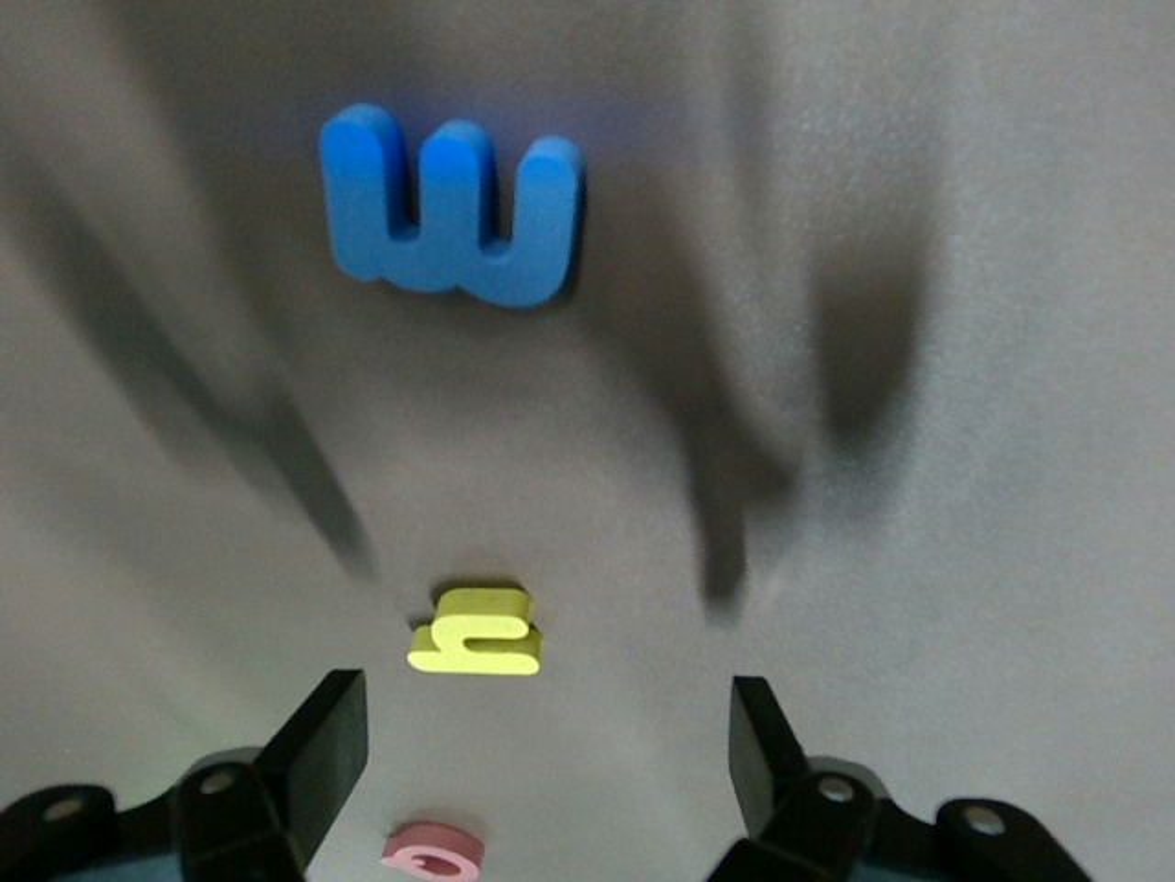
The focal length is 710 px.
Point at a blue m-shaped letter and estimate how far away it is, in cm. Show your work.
Position in the image: (447, 252)
Edges: (325, 187), (576, 229)
Apparent span = √((576 - 325)² + (229 - 187)²) = 254 px
True span ≈ 3.7 cm
Depth = focal length · true span / apparent span = 710 · 3.7 / 254 = 10.3 cm
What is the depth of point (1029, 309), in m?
0.107
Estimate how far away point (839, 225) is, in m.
0.103
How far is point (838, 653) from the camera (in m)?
0.164
